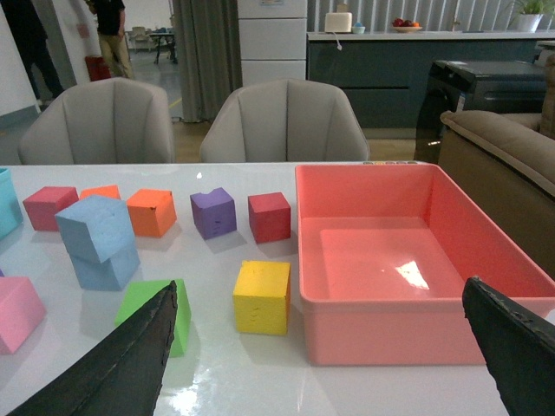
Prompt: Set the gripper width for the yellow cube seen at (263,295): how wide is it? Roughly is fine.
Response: 6 centimetres

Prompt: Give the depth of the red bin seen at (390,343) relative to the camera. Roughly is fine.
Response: 35 centimetres

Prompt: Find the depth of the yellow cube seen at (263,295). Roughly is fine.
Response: 38 centimetres

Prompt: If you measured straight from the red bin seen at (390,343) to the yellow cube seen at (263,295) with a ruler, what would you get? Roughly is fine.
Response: 14 centimetres

